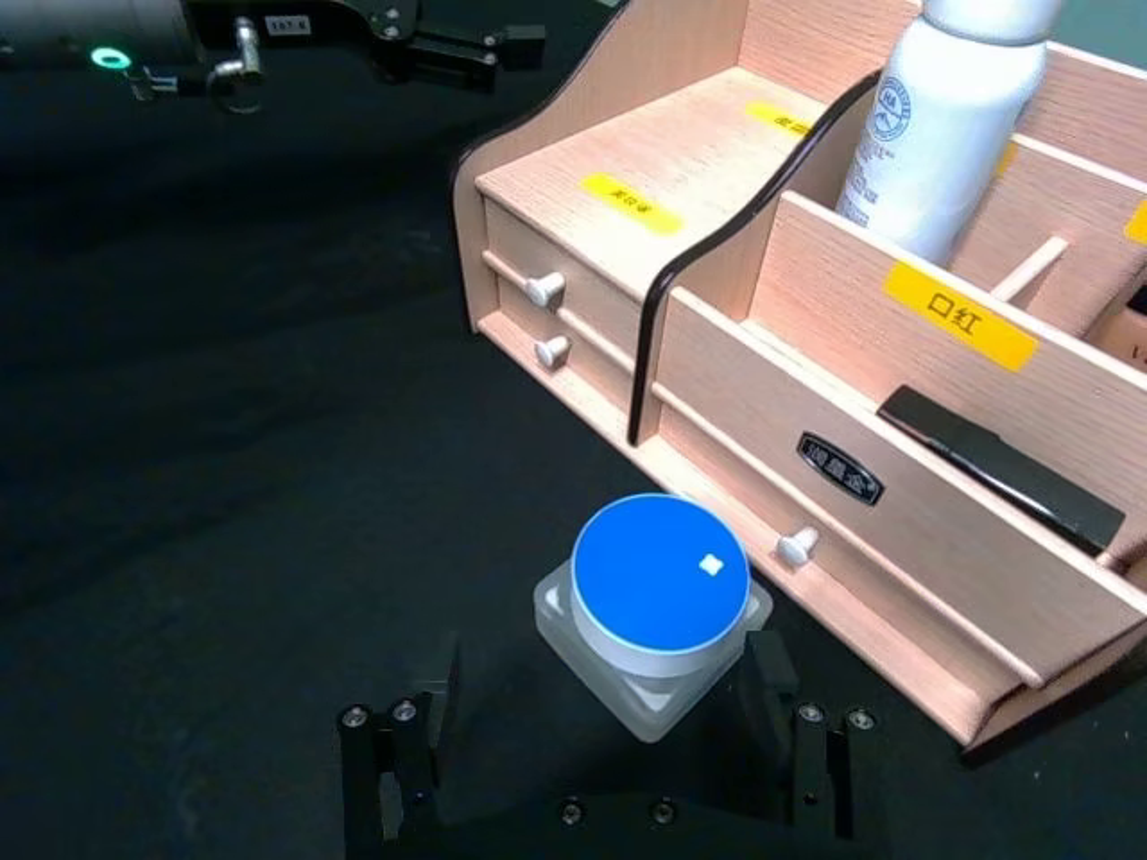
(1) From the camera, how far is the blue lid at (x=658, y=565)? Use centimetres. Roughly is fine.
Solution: 21cm
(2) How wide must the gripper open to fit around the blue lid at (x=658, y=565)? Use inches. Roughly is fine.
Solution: 2in
